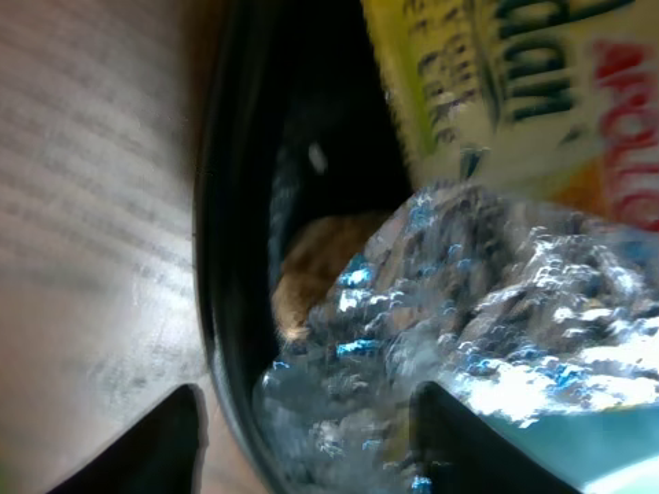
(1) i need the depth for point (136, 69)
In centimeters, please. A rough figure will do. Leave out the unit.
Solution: 9
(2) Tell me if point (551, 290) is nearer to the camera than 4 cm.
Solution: No.
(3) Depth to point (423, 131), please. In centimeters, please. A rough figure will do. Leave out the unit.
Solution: 8
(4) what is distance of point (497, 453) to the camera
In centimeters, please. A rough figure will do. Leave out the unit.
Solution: 6
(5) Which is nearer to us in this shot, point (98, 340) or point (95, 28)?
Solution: point (95, 28)
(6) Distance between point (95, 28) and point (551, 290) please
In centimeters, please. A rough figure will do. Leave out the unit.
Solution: 10
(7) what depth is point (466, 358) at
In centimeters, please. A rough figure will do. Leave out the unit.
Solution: 8
